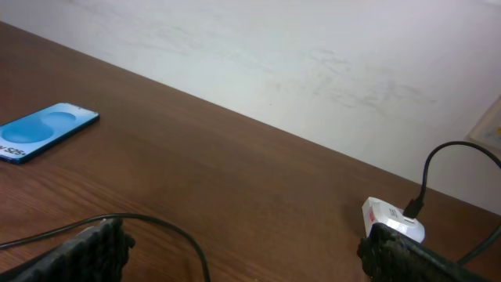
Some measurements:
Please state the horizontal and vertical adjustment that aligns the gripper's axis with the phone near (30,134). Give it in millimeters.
left 304 and down 66
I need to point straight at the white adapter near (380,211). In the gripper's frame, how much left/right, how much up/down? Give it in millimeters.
right 180 and down 163
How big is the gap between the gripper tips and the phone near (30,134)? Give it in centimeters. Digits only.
39.6
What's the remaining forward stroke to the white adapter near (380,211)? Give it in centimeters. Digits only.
20.5
